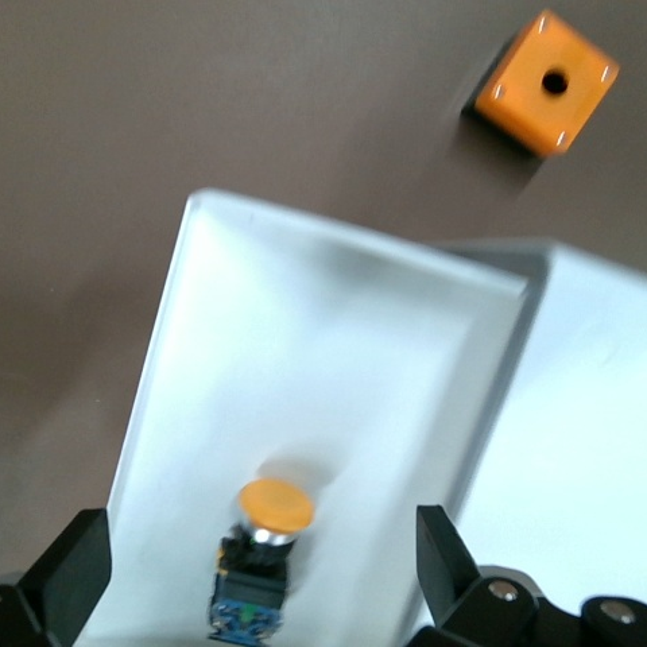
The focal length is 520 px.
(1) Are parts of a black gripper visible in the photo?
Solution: Yes, at the bottom corners.
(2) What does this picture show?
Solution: A robot gripper's view of a white tray holding a push button with a yellow-orange top, with another white container beside it and an orange box with a hole on the brown surface beyond.
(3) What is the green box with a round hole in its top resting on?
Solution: The box is orange, not green; it's on a brown surface.
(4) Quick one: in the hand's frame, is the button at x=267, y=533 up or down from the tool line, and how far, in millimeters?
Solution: down by 50
